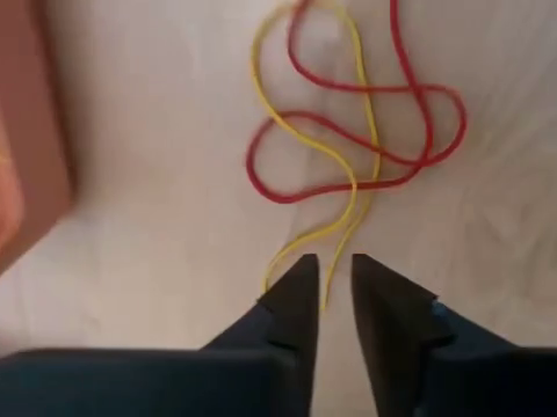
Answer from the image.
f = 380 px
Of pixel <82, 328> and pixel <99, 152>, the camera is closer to pixel <99, 152>.
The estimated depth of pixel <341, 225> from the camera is 15.4 centimetres.
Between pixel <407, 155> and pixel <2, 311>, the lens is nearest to pixel <407, 155>.
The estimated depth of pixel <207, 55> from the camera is 13.8 centimetres.
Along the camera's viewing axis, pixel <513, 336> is 16.0 centimetres out.
